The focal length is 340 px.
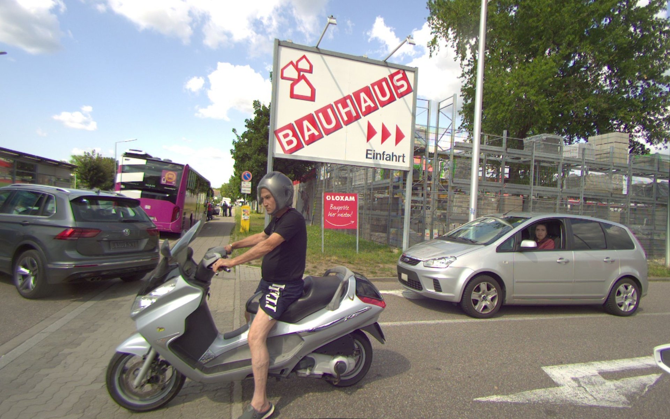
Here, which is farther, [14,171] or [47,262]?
[14,171]

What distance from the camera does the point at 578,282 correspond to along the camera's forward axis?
17.9 feet

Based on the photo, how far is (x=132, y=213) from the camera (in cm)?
595

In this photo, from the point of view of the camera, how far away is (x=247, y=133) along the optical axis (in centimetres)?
2322

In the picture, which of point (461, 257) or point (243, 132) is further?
point (243, 132)

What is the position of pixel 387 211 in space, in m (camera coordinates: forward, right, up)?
(12.39, 1.79, 0.03)

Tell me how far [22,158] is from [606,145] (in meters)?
46.5

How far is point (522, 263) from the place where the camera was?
5180mm

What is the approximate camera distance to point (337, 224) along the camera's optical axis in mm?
9860

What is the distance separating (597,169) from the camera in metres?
15.0

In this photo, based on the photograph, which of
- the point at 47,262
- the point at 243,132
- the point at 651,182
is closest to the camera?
the point at 47,262

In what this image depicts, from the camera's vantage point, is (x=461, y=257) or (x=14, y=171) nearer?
(x=461, y=257)

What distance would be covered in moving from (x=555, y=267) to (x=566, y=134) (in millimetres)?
19514

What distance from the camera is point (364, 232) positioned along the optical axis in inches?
567

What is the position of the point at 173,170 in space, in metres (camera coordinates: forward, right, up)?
(13.94, -6.63, 1.60)

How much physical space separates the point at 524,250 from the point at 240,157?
69.5 ft

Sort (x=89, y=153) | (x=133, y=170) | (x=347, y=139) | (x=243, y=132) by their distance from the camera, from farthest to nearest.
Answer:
(x=89, y=153) > (x=243, y=132) > (x=133, y=170) > (x=347, y=139)

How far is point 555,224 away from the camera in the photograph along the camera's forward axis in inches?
229

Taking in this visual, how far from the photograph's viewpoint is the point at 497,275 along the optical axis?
5.25 m

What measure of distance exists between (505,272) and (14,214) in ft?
26.5

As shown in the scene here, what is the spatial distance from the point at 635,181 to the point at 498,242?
16200 mm

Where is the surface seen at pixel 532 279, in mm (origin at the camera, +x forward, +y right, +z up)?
(5222, 2962, -986)

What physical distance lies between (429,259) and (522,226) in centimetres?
153
